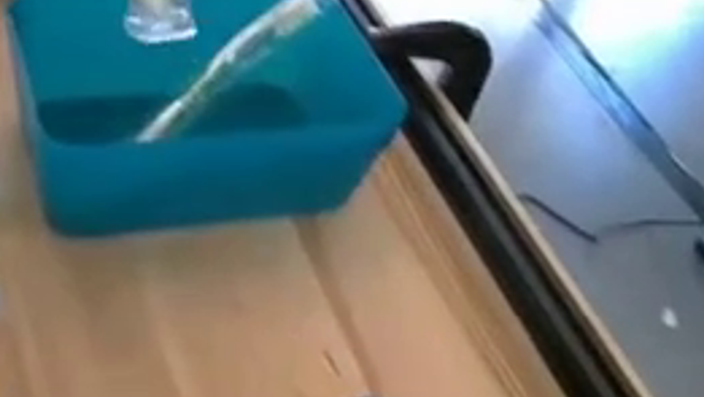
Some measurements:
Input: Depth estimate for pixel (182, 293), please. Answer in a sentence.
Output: Pixel (182, 293) lies at roughly 41.7 cm from the camera.
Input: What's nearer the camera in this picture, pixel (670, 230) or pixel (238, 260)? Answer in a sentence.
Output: Measured from the camera, the closer of pixel (670, 230) and pixel (238, 260) is pixel (238, 260).
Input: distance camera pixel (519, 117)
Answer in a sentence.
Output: From where the picture was taken, pixel (519, 117) is about 218.5 cm away.
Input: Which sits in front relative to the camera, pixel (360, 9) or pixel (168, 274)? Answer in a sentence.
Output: Between pixel (360, 9) and pixel (168, 274), the one more in the foreground is pixel (168, 274).
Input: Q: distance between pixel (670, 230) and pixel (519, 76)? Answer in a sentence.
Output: The actual distance between pixel (670, 230) and pixel (519, 76) is close to 53.2 cm.
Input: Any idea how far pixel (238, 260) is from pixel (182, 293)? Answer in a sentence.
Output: The 3D distance between pixel (238, 260) and pixel (182, 293) comes to 3.8 cm.
